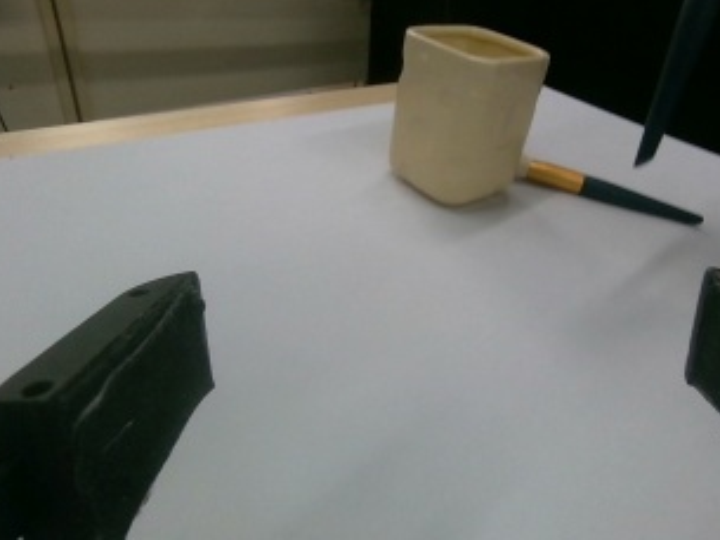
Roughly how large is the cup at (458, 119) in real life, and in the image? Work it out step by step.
Physical size ≈ 13.9 cm
Edge pixels: (438, 202), (481, 28)
Size in the image = √((481 - 438)² + (202 - 28)²) = 179 px
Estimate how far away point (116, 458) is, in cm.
6.6
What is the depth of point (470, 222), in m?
0.37
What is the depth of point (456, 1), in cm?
120.4
